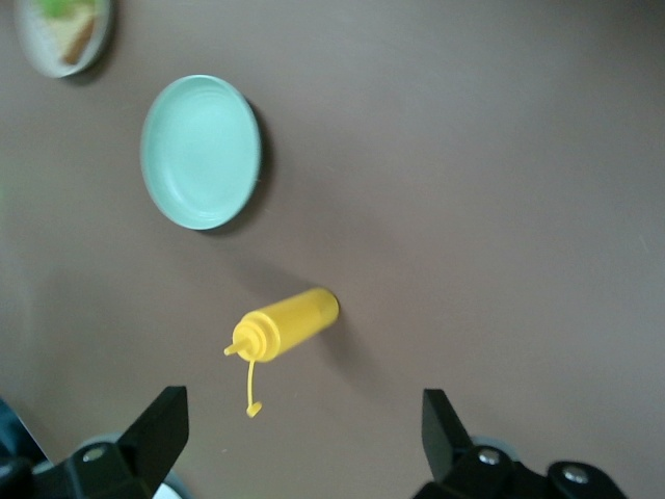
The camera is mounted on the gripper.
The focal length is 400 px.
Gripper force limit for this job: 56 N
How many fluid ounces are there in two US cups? There are 16 US fluid ounces in two US cups.
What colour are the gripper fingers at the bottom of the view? Black.
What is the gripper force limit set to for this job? The gripper force limit is set to 56 N.
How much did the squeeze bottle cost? Can't tell from the photo.
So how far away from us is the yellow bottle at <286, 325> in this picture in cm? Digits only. 38.3
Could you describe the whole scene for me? A squeeze bottle and an empty plate are on a plain surface, with another dish holding what looks like bread and something green at the top left corner. Two dark gripper fingers reach in from the bottom edge.
